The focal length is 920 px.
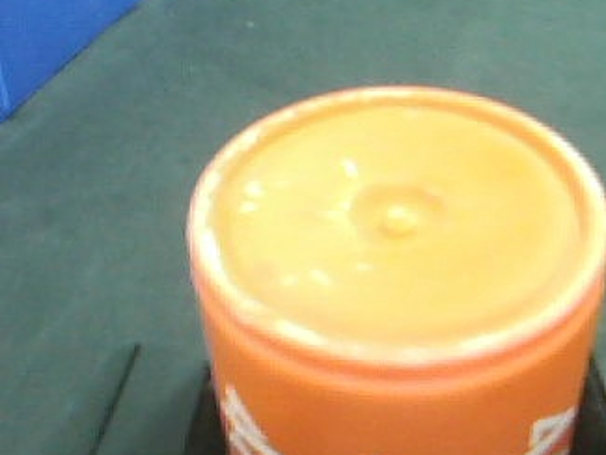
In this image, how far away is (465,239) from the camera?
0.089 meters

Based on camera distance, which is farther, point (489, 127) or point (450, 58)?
point (450, 58)

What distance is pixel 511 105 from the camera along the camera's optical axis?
0.590 m

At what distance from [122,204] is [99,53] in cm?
17.9

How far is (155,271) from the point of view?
516 millimetres

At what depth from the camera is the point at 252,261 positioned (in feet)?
0.290

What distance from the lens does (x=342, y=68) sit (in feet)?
2.205

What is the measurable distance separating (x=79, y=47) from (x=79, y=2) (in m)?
0.034

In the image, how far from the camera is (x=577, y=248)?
0.288 ft

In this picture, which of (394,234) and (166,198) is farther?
(166,198)

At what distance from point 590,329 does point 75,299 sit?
43.8 centimetres

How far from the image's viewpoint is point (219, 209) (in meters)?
0.094

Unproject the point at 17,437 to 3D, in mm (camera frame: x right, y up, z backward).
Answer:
(-126, -93, -438)

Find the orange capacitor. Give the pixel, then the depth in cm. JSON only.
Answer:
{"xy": [399, 349], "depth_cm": 8.0}

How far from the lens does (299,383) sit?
84mm

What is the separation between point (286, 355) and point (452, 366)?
1.5cm

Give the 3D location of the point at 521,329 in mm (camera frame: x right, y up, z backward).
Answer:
(19, -9, -81)
